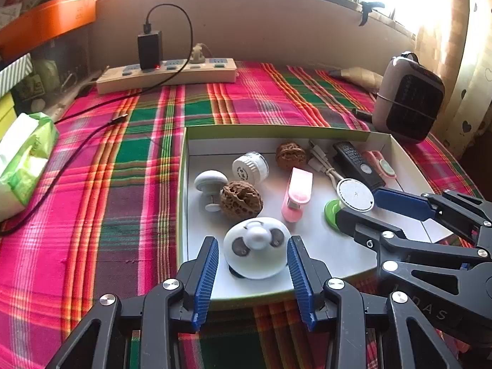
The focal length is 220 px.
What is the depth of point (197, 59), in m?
0.333
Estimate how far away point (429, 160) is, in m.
0.283
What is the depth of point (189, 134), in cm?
18.4
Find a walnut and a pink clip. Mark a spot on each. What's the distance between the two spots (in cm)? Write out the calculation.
Walnut: at (241, 200), depth ≈ 15.0 cm
Pink clip: at (298, 194), depth ≈ 15.9 cm
Difference in the image plane ≈ 4.2 cm
Depth difference = 15.9 − 15.0 = 0.9 cm
Straight-line distance = √(difference in the image plane² + depth difference²) = √(4.2² + 0.9²) = 4.3 cm
